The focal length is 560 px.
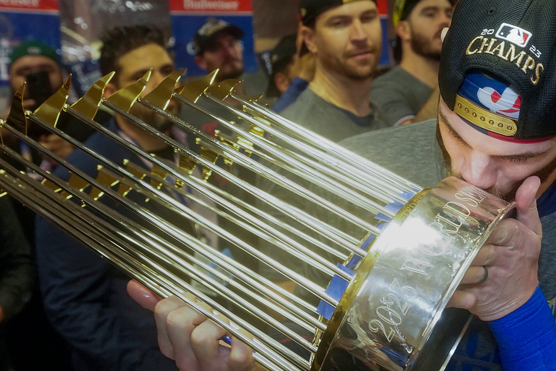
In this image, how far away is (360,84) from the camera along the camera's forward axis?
2.05m

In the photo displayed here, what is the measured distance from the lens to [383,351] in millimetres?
535

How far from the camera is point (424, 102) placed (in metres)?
2.40

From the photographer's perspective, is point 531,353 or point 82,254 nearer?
point 531,353

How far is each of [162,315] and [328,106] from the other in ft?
4.39

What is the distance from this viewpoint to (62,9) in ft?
10.7

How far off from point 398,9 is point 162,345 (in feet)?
7.61

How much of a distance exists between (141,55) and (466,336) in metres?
1.65

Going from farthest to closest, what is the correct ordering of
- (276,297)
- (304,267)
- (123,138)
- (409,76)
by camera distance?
(409,76), (304,267), (123,138), (276,297)

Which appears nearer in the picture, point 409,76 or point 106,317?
point 106,317

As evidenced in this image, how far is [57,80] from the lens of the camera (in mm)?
2438

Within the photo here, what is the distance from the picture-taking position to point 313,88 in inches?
79.6

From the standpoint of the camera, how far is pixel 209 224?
0.66 m

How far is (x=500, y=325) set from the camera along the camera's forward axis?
65cm

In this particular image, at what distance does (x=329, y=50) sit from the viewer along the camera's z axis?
209 centimetres

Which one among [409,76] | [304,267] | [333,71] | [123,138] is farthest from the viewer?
[409,76]

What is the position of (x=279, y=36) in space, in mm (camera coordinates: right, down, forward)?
(18, -1063, 4121)

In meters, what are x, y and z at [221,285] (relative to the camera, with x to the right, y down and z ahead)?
(-0.06, 0.11, 0.65)

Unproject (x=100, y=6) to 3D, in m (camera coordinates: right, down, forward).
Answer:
(-1.02, -1.02, 3.40)

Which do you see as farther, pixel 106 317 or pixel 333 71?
pixel 333 71

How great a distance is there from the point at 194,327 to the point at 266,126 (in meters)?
0.28

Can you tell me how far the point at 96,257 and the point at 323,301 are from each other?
1076mm

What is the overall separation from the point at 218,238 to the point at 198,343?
3.92 ft
